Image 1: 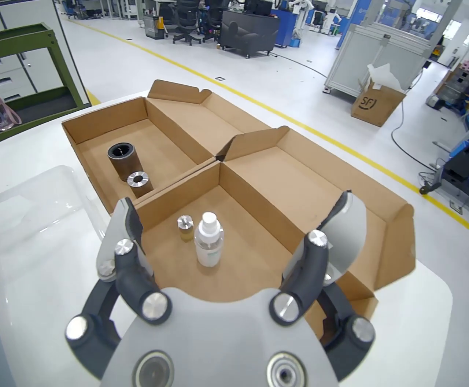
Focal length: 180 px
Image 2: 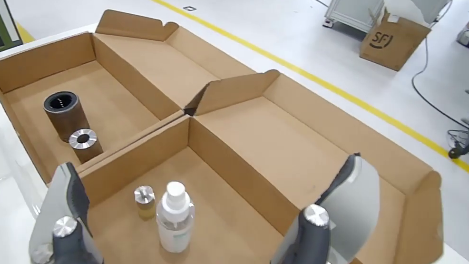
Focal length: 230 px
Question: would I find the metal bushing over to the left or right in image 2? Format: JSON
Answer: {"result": "left"}

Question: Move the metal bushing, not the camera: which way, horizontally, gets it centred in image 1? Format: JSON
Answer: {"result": "right"}

